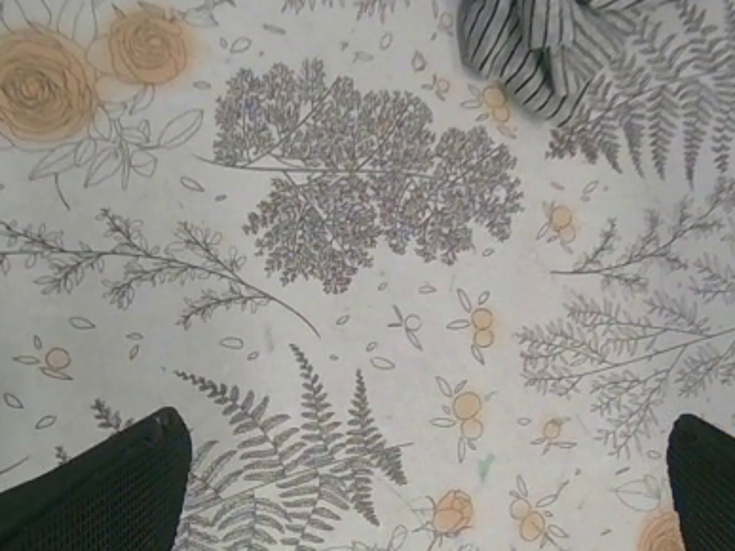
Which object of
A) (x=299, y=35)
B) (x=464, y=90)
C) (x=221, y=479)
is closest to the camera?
(x=221, y=479)

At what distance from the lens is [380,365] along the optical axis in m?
0.323

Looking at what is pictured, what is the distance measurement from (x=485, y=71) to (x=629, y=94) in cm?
8.2

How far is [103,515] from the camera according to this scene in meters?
0.112

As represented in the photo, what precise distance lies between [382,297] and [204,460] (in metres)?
0.092

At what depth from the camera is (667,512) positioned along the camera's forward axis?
36.4 cm

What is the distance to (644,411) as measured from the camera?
1.197 ft

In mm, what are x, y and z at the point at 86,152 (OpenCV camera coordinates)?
(-96, -42, 295)

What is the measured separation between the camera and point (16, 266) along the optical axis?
0.283m

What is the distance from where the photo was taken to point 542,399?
1.136ft

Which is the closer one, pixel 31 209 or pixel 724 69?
pixel 31 209

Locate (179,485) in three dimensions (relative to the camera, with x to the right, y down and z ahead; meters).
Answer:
(-0.032, 0.037, 0.143)

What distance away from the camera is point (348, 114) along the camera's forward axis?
1.079ft

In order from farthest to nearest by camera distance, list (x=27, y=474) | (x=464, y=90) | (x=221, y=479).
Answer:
(x=464, y=90) > (x=221, y=479) > (x=27, y=474)

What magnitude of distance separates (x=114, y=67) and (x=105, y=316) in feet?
0.288

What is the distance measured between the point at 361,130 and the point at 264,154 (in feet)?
0.135

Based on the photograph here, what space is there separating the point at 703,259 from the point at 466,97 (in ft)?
0.470

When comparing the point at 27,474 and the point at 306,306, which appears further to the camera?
the point at 306,306

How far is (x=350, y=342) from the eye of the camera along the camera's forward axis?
320mm

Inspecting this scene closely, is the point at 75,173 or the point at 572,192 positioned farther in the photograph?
the point at 572,192

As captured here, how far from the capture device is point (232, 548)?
297mm

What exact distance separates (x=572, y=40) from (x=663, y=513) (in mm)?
215

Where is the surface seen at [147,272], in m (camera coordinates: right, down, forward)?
(-0.077, -0.001, 0.297)
